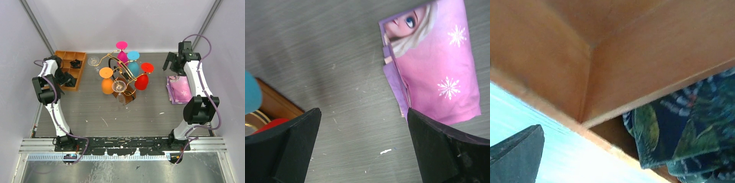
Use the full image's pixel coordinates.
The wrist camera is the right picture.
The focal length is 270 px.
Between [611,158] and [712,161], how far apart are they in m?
0.15

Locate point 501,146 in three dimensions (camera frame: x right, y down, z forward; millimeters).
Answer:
(-45, 23, 111)

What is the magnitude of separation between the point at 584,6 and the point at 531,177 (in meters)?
0.08

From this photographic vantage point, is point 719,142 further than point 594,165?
No

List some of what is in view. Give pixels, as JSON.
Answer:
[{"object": "wooden tray", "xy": [631, 66]}]

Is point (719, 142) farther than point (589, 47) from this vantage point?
No

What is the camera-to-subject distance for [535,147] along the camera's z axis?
0.14 m

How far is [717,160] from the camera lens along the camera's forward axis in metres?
0.09

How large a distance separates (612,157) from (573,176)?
63 mm

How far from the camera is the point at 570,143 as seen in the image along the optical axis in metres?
0.22

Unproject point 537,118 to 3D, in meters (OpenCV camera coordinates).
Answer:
(-0.052, 0.019, 0.191)

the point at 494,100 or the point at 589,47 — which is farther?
the point at 494,100

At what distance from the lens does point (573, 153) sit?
229 mm

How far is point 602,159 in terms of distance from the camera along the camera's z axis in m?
0.23

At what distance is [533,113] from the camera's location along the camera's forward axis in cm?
18.6

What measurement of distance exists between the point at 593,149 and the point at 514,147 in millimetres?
115

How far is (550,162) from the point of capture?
0.25m

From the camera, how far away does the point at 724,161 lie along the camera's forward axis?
0.08m
